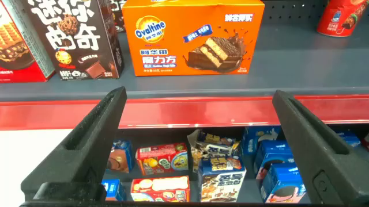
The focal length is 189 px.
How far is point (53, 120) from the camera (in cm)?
26.4
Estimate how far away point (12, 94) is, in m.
0.256
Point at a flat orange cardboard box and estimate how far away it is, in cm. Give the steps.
Location: (193, 37)
Edges: (127, 38), (256, 38)
Size in pixels = 256 − 127 = 129 px
Actual size ≈ 17.3 cm
Depth = focal length × actual size ÷ size in pixels = 189 × 17.3 ÷ 129 = 25.3 cm
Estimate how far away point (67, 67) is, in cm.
26.4
